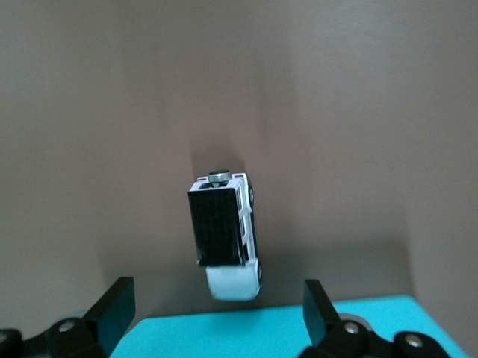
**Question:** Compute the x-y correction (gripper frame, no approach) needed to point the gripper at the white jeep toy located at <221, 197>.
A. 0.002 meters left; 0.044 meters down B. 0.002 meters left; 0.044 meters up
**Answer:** B. 0.002 meters left; 0.044 meters up

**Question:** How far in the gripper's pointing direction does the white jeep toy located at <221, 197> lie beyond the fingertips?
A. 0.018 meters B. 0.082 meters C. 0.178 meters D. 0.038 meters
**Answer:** D. 0.038 meters

